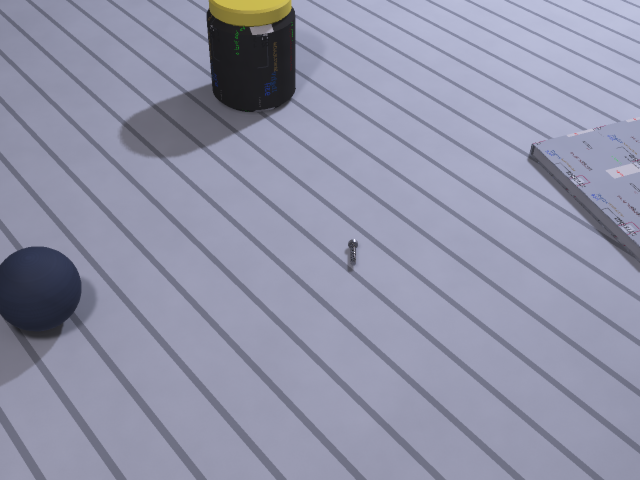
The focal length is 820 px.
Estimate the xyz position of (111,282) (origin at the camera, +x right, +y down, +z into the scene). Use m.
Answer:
(-0.151, 0.031, 0.593)

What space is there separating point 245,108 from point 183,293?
233mm

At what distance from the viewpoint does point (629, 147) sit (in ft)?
2.319

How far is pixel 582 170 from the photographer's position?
681 millimetres

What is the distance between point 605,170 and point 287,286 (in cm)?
29.1

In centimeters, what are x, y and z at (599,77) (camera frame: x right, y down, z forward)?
(28.0, -16.3, 81.8)

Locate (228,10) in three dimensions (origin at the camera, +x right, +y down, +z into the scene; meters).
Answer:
(-0.078, -0.195, 0.696)

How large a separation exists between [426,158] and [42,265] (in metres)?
0.340

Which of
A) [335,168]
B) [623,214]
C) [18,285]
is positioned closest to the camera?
[18,285]

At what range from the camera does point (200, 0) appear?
3.062ft

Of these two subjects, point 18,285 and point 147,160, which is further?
point 147,160

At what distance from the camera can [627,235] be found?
621 mm

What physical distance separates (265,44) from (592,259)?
32.8cm

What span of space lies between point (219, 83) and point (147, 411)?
34.8cm

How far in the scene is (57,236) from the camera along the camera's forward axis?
2.065 ft

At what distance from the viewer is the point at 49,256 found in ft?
1.752

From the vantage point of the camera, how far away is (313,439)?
0.495 metres

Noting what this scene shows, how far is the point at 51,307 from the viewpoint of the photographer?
1.728 feet

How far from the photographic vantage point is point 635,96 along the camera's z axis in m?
0.793

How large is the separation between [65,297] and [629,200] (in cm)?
43.5

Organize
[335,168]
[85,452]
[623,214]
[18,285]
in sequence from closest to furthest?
[85,452] → [18,285] → [623,214] → [335,168]

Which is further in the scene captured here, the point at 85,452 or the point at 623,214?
the point at 623,214

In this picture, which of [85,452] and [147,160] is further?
[147,160]
